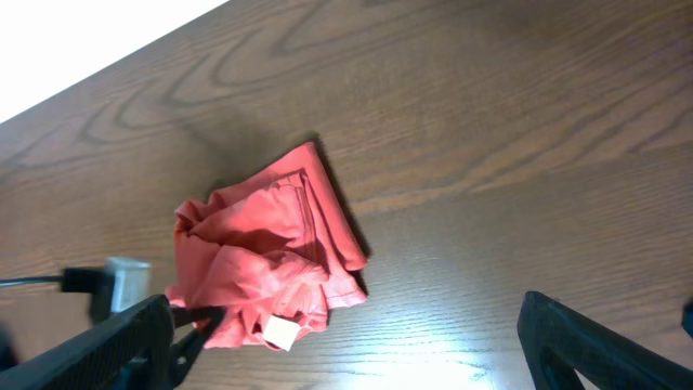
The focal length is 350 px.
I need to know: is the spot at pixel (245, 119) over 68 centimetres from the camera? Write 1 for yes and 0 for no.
0

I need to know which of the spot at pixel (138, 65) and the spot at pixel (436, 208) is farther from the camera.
the spot at pixel (138, 65)

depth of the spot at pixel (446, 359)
37 centimetres

